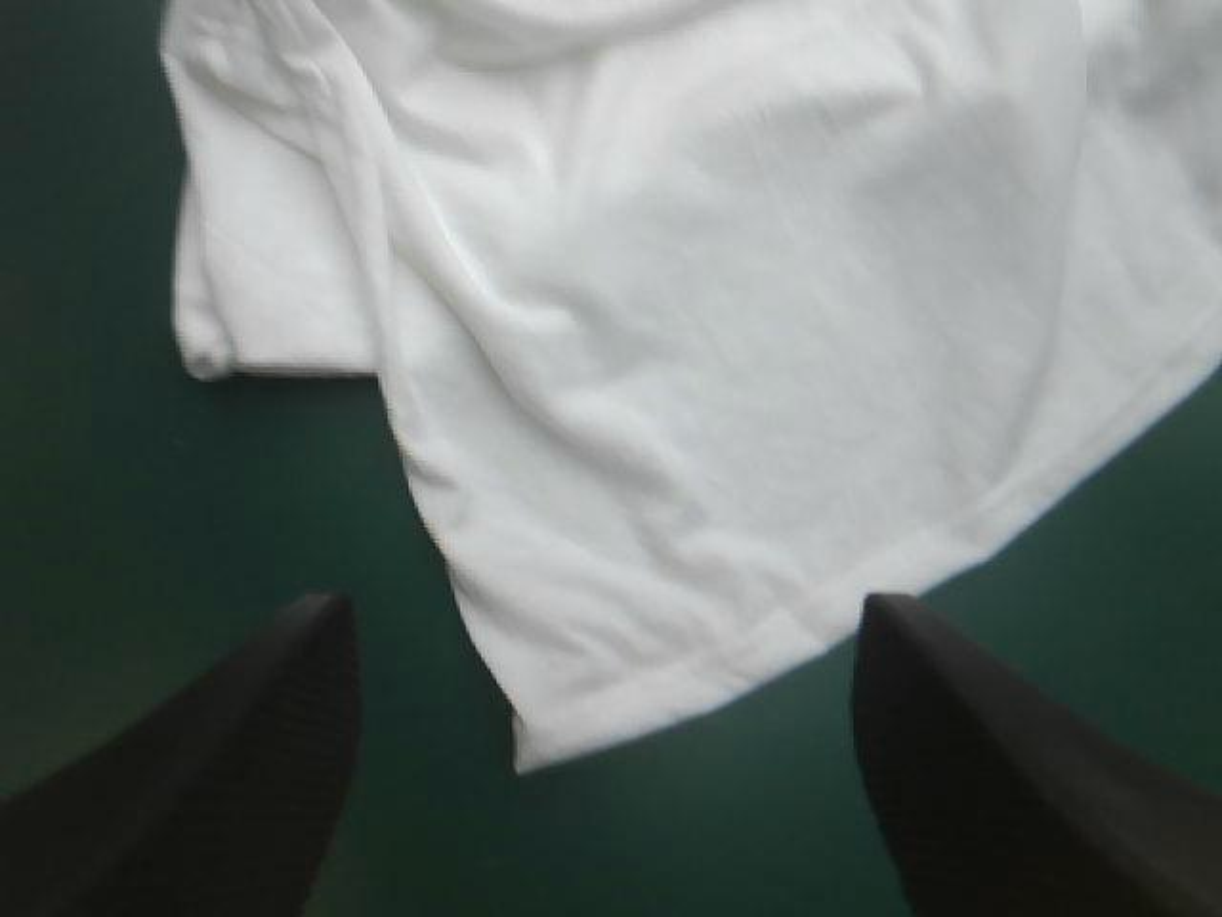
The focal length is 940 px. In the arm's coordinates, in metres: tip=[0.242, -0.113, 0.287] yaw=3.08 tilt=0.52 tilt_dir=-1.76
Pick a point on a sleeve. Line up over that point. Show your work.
Sleeve: pixel (270, 300)
Going straight down, the gripper lands at: (566, 597)
Gap right in the image ≈ -0.099 m
Gap up in the image ≈ 0.102 m
Image right, in the arm's axes = (cos(yaw), sin(yaw)) = (cos(3.08), sin(3.08)) = (-0.998, 0.062)
Image up, in the arm's axes = (-sin(yaw), cos(yaw)) = (-0.062, -0.998)
Move = gap right × image right + gap up × image up = -0.099 × (-0.998, 0.062) + 0.102 × (-0.062, -0.998) = (0.092, -0.108) m
New position = tip + move = (0.242, -0.113) + (0.092, -0.108) = (0.334, -0.221) m
Distance to move = √(0.092² + (-0.108)²) = 0.142 m
Lined up already (within 0.02 m)? 0.142 ≥ 0.02, so no
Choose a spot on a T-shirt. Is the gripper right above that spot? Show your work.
T-shirt: pixel (745, 306)
Going straight down, the gripper lands at: (566, 597)
Gap right in the image ≈ 0.067 m
Gap up in the image ≈ 0.101 m
Image right, in the arm's axes = (cos(yaw), sin(yaw)) = (cos(3.08), sin(3.08)) = (-0.998, 0.062)
Image up, in the arm's axes = (-sin(yaw), cos(yaw)) = (-0.062, -0.998)
Move = gap right × image right + gap up × image up = 0.067 × (-0.998, 0.062) + 0.101 × (-0.062, -0.998) = (-0.073, -0.097) m
New position = tip + move = (0.242, -0.113) + (-0.073, -0.097) = (0.169, -0.210) m
Distance to move = √((-0.073)² + (-0.097)²) = 0.121 m
Lined up (within 0.02 m)? 0.121 ≥ 0.02, so no
